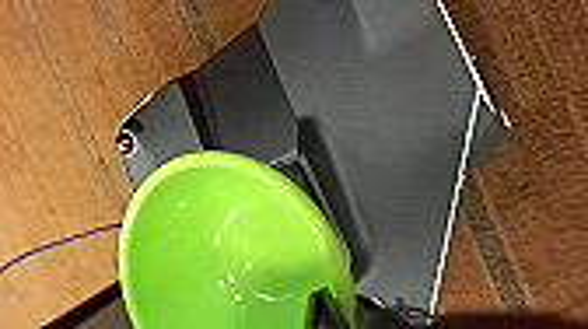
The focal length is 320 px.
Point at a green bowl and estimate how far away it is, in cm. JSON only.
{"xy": [232, 253], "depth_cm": 16.5}
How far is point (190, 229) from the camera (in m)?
0.159
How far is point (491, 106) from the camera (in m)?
0.359
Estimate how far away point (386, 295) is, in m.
0.427
